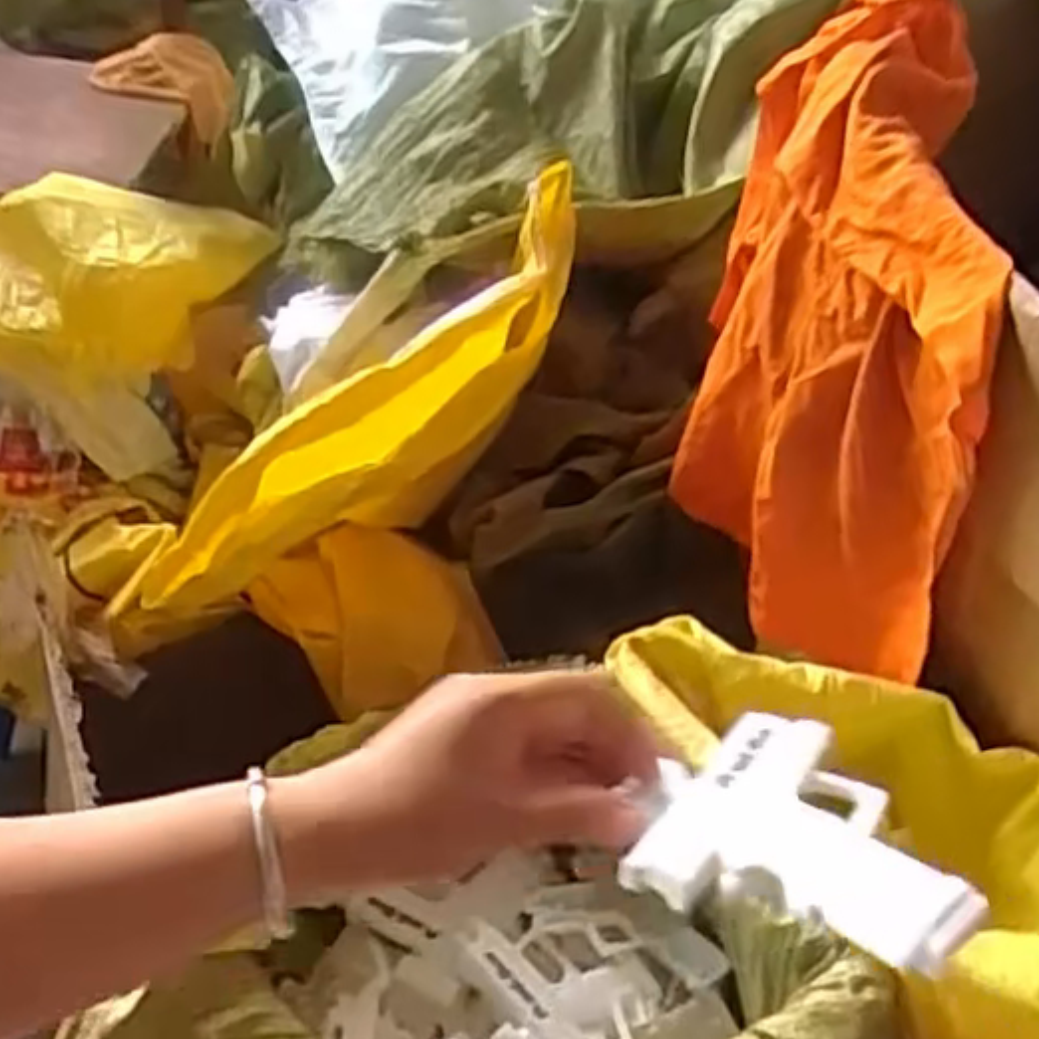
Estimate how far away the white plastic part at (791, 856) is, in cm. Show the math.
Edges: (647, 824), (989, 912)
Actual span: about 13.1 cm
Span in pixels = sqrt((989 - 647)^2 + (912 - 824)^2) = 353 px
Focal length: about 1230 px
Depth = focal length * actual span / span in pixels = 1230 * 13.1 / 353 = 45.6 cm
